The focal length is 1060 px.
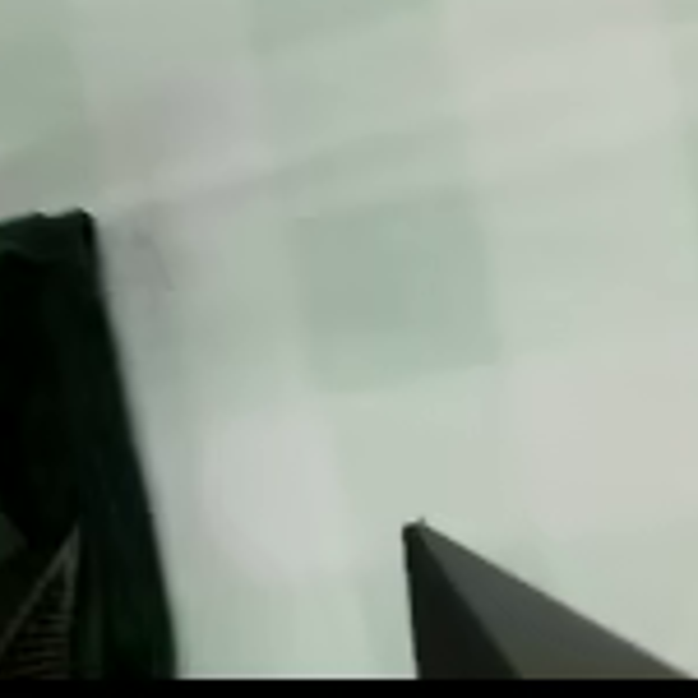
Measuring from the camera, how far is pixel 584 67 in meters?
0.221

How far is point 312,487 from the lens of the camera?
9.40 inches

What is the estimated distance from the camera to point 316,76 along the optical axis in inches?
9.08

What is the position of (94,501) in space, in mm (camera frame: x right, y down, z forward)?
(-59, 36, 243)

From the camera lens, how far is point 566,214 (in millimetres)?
223

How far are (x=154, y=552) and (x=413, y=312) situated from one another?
0.083m

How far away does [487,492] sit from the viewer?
231mm

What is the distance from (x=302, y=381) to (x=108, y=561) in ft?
0.208

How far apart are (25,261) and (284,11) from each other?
8.2 centimetres

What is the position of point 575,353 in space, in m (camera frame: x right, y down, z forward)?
(0.046, 0.001, 0.226)

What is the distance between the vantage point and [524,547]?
0.759 feet

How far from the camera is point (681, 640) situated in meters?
0.227

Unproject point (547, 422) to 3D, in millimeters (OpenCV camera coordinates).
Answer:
(41, 16, 228)

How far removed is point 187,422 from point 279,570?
0.131 ft

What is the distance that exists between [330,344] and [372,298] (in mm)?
14

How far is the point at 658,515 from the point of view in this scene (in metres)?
0.225

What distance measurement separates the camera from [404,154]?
228mm

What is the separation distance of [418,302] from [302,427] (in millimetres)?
38
